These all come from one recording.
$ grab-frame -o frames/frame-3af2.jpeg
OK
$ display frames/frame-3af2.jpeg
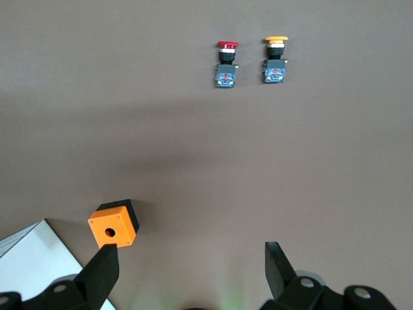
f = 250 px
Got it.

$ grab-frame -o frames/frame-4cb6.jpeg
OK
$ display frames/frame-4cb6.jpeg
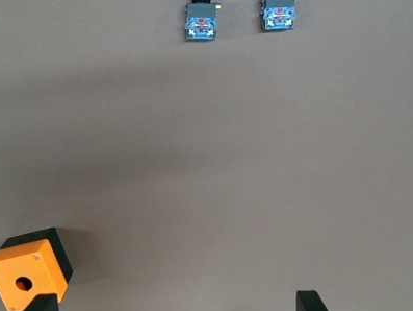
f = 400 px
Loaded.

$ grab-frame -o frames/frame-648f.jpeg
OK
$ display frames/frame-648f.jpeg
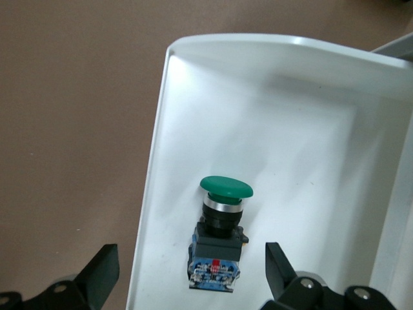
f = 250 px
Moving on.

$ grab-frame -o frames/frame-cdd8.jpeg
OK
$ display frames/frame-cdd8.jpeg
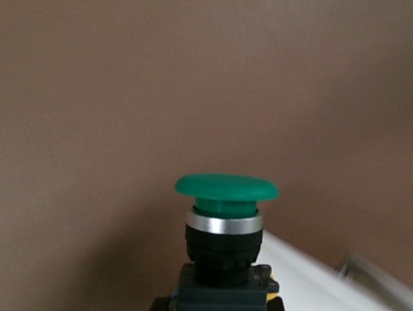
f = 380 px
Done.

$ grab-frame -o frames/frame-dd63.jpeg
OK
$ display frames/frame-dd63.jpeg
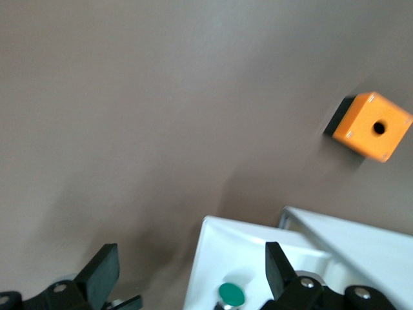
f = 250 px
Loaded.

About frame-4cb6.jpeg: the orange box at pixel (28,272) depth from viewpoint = 50.0 cm
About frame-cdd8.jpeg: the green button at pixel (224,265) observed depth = 13.6 cm
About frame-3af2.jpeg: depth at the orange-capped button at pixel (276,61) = 43.8 cm
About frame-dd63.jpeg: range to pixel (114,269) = 14.2 cm
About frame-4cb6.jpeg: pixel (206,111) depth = 50.7 cm
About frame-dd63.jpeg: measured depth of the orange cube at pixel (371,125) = 35.6 cm
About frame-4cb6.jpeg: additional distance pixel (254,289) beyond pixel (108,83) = 10.7 cm
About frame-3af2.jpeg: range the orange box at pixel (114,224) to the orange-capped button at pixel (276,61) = 44.2 cm
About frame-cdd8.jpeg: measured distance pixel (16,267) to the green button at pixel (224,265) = 34.3 cm
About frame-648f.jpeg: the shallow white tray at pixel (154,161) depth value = 19.2 cm
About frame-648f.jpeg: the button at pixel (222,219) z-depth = 17.4 cm
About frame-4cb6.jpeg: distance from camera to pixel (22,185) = 52.8 cm
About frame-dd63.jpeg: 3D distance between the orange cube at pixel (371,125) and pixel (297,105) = 10.9 cm
